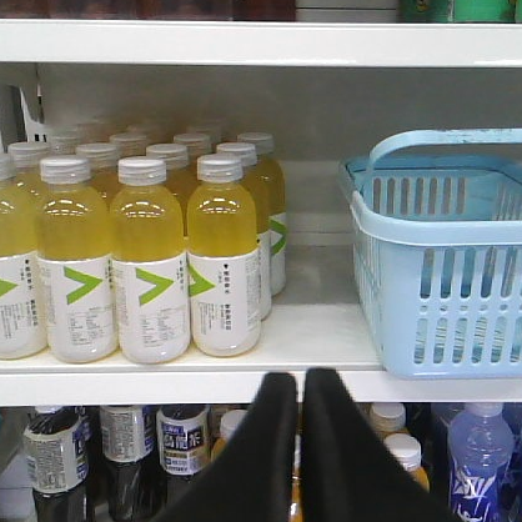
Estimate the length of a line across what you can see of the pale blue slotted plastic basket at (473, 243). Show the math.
True size ~ 21.2 cm
Opposite edges: (471, 130), (476, 376)
Apparent size = sqrt((476 - 471)**2 + (376 - 130)**2) = 246 px
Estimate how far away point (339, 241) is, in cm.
88.5
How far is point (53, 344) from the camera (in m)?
0.57
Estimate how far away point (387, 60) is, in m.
0.46
